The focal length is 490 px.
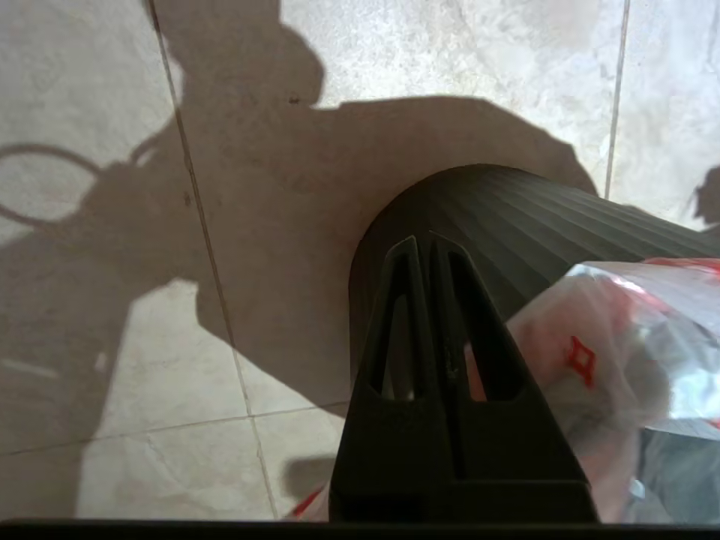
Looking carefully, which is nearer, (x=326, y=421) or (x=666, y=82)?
(x=666, y=82)

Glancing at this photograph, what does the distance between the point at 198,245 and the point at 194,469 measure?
214 millimetres

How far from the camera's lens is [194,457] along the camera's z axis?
43.3 centimetres

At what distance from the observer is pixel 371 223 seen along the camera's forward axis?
0.36 meters

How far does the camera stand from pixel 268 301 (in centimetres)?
38.2

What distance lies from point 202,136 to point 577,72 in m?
0.26

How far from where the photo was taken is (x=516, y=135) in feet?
1.14

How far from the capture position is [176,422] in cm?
41.7

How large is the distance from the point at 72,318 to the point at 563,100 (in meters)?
0.39

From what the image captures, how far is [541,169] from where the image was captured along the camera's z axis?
1.177 feet

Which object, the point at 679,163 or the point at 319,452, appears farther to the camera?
the point at 319,452

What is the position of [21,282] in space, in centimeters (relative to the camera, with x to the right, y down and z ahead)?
(-24.2, 0.9, 35.8)

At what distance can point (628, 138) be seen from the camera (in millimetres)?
354

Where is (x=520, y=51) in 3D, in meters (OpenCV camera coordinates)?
(0.108, -0.148, 0.325)

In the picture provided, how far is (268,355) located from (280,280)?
68 millimetres

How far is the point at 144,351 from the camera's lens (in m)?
0.39
